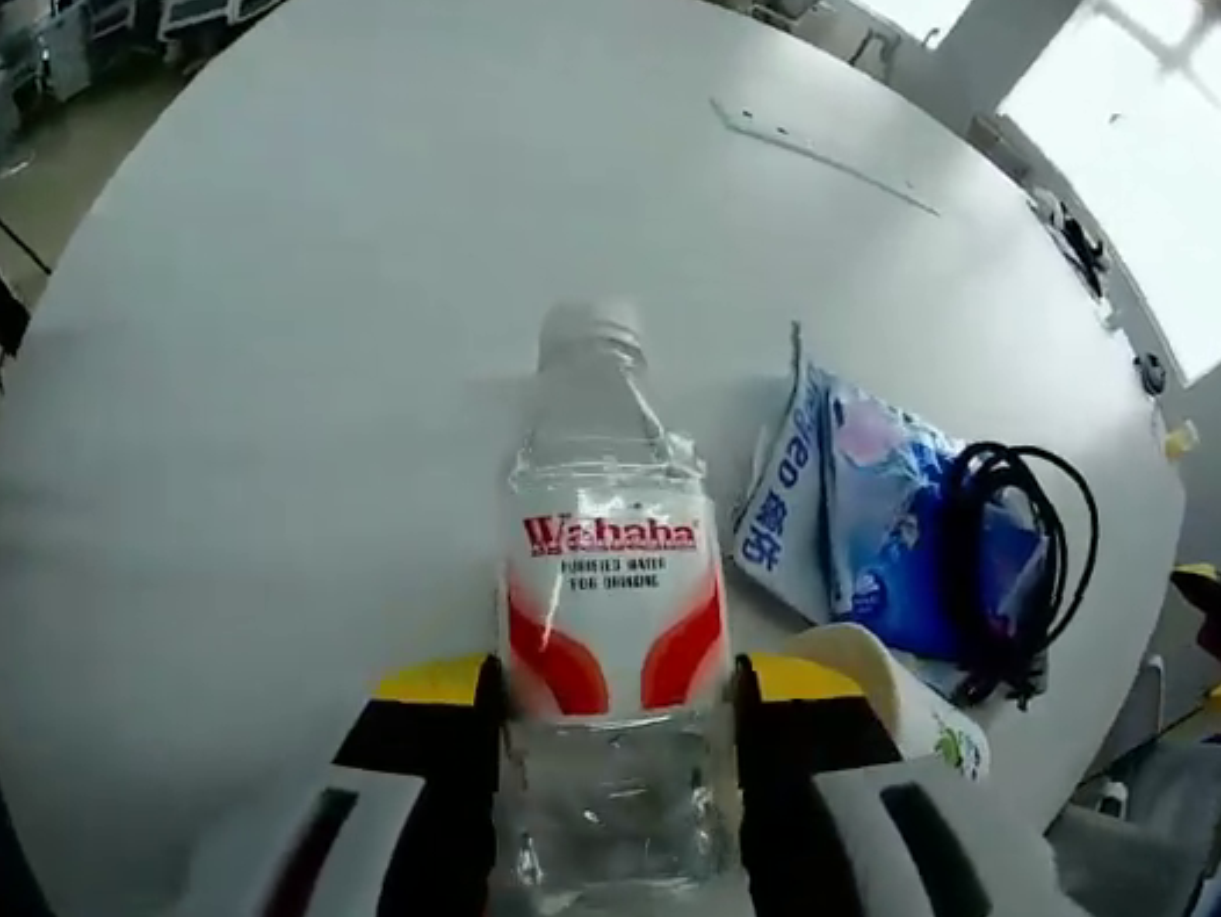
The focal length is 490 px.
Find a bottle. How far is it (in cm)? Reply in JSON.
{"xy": [616, 795], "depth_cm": 8.2}
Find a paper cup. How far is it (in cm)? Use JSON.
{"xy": [925, 725], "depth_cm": 9.5}
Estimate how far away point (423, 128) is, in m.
0.220
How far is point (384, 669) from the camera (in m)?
0.120
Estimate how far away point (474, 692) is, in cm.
9.0
